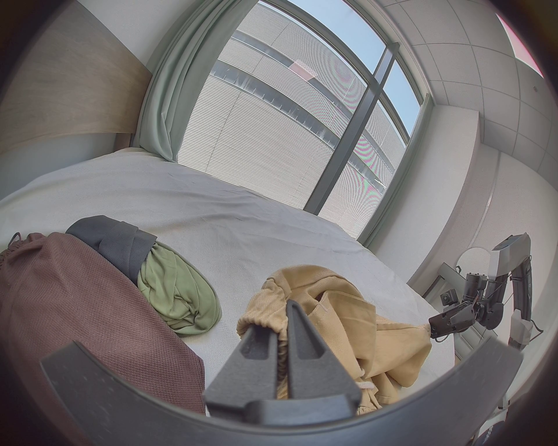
- Camera-to-point (227, 153) range? (Unit: metres)
= 1.00
- Camera-to-point (405, 177) range? (Unit: metres)
= 1.66
- Camera-to-point (296, 203) range? (Unit: metres)
= 1.50
- Camera-to-point (372, 232) range? (Unit: metres)
= 1.87
- Camera-to-point (230, 177) range? (Unit: metres)
= 1.10
